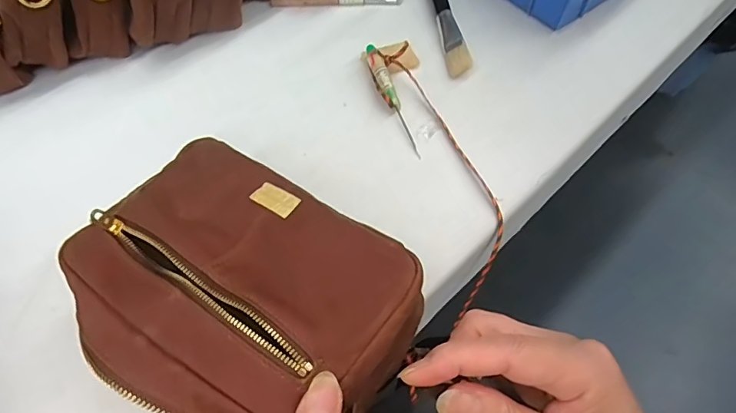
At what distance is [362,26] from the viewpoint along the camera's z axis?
0.455 metres

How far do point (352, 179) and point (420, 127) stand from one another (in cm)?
7.3

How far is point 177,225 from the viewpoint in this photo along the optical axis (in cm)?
26.0

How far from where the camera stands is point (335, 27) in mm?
455

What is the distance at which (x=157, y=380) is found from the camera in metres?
0.209

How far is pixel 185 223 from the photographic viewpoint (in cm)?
26.1

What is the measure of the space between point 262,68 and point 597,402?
0.375m

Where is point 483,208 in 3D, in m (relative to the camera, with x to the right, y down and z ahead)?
(0.086, 0.001, 0.344)

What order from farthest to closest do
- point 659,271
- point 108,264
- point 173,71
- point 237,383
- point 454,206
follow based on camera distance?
point 659,271 > point 173,71 > point 454,206 > point 108,264 > point 237,383

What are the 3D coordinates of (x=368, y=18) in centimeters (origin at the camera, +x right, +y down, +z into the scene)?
(0.0, -18.6, 46.0)

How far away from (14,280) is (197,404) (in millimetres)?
225

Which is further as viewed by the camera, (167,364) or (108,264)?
(108,264)

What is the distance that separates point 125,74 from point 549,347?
16.84 inches

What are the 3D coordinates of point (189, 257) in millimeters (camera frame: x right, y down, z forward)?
(-95, 27, 246)

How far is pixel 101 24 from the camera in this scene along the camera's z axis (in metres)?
0.397

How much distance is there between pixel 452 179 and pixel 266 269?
0.176m

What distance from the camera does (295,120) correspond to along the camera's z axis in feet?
1.296

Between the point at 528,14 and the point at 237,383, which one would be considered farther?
the point at 528,14

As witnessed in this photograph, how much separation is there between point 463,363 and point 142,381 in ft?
0.469

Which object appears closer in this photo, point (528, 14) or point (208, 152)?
point (208, 152)

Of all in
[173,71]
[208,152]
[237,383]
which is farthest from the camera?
[173,71]

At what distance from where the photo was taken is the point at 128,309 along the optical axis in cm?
23.0

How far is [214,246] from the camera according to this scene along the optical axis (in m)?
0.251
